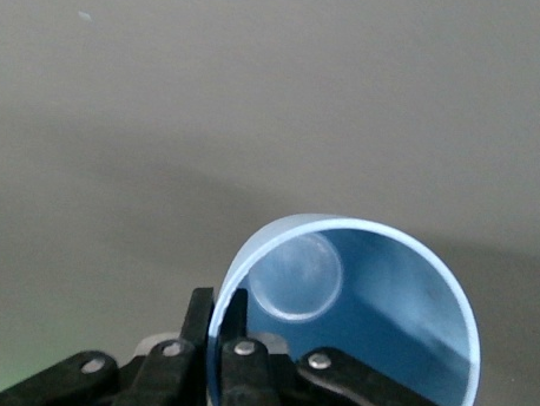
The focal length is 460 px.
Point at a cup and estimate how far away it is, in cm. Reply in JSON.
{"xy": [347, 318], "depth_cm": 19.6}
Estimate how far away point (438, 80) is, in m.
0.282
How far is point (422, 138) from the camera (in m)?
0.291
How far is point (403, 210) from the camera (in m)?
0.304
